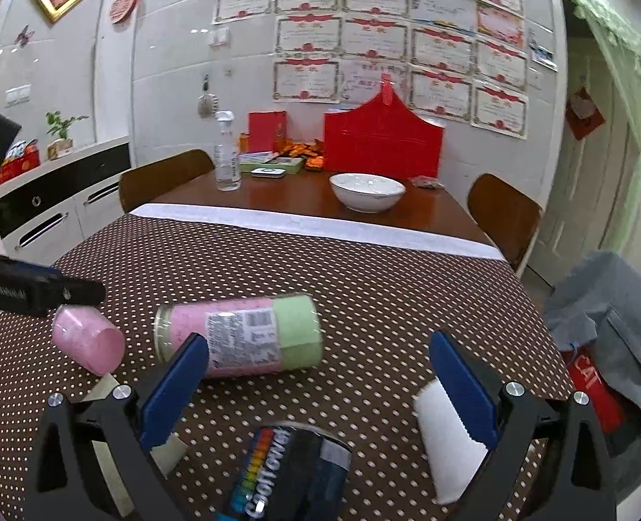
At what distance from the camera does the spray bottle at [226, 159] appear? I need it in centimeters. Around 66.2 centimeters
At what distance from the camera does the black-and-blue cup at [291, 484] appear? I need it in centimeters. Around 10.4 centimeters
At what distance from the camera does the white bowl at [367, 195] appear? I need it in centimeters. Around 54.3 centimeters
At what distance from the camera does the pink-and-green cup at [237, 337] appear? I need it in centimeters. Around 19.5 centimeters
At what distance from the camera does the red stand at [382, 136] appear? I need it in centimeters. Around 83.0 centimeters
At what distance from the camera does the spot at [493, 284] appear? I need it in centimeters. Around 36.9 centimeters
